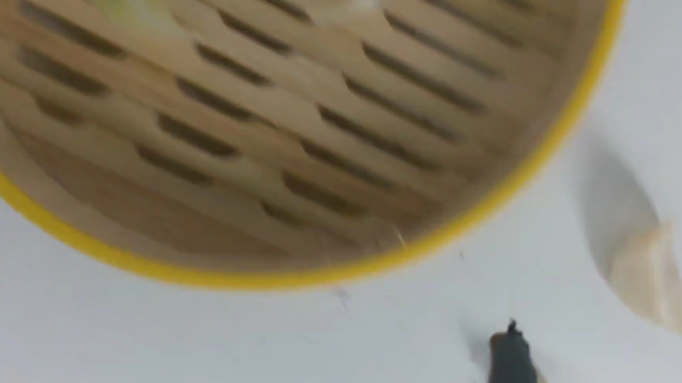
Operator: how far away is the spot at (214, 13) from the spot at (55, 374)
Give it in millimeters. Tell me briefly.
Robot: It comes to 156 mm.
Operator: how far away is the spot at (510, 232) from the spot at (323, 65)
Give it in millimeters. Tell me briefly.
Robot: It comes to 105 mm.
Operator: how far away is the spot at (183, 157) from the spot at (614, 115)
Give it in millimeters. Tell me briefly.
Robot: It comes to 171 mm.
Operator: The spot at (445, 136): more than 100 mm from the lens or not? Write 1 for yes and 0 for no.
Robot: 1
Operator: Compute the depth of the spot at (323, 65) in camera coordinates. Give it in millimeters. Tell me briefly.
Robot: Depth: 251 mm.
